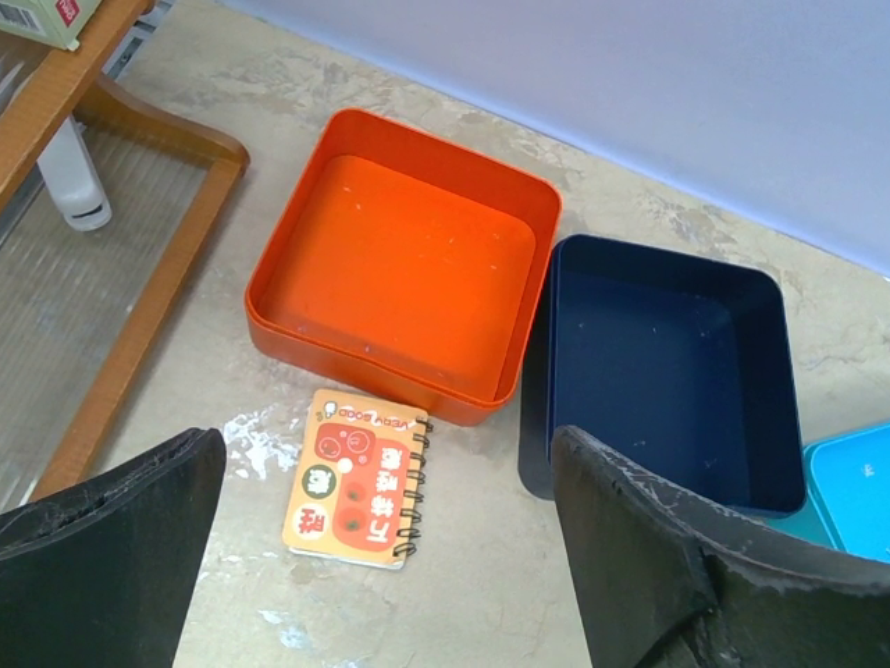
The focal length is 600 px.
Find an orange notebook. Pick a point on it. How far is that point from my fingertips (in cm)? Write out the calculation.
Where the fingertips would meet: pixel (385, 441), depth ≈ 14.8 cm
Orange notebook: pixel (352, 515), depth ≈ 38.5 cm
Ahead = object depth − fingertip depth = 38.5 − 14.8 = 23.7 cm
Right of the fingertips ≈ -3.3 cm
Down from the fingertips ≈ 8.8 cm
Straight-line distance = √(ahead² + right² + down²) = √(23.7² + (-3.3)² + 8.8²) = 25.5 cm
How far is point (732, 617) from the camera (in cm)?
6.6
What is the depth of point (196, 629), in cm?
35.7
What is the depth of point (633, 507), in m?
0.095
